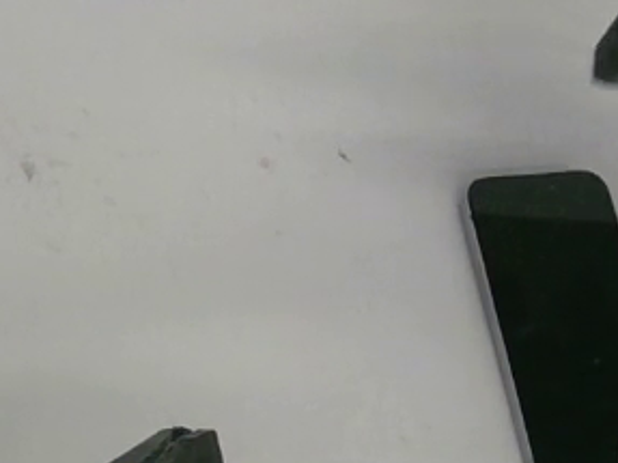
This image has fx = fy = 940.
Between the phone at x=573, y=324 and the surface at x=545, y=418, the distance is five centimetres.
Measured point to point, the surface at x=502, y=123 and the surface at x=91, y=74 are nineteen centimetres apart.
The phone at x=573, y=324 sits thirty-nine centimetres from the camera.
The surface at x=545, y=418 appears at a camera distance of thirty-seven centimetres.
Along the camera's viewing axis, the surface at x=91, y=74 is forty-four centimetres out.
The distance from the camera to the surface at x=392, y=134 is forty-four centimetres.
The real-world distance between the surface at x=563, y=166 and the surface at x=392, y=134 is approximately eight centimetres.
Looking through the camera, the surface at x=502, y=123 is about forty-five centimetres away.
